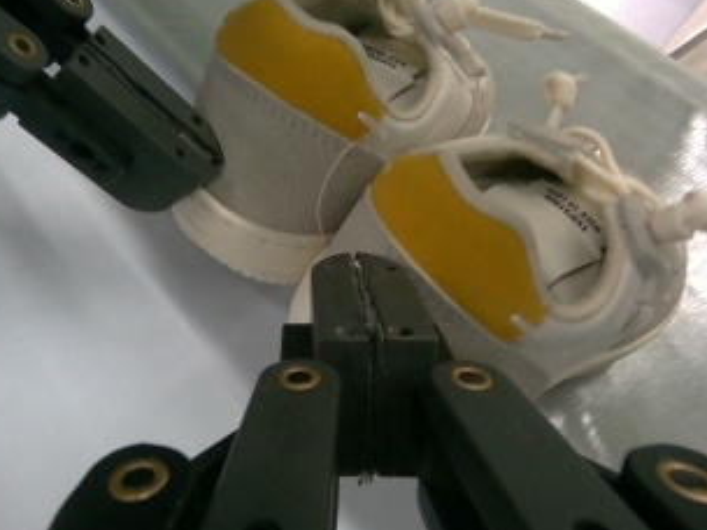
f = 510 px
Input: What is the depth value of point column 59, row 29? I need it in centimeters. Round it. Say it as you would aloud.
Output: eleven centimetres
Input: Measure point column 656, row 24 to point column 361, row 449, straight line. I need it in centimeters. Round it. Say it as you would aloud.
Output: one hundred eighty-two centimetres
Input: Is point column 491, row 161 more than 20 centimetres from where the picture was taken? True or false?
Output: false
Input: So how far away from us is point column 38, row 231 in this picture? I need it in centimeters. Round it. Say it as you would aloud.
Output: sixteen centimetres
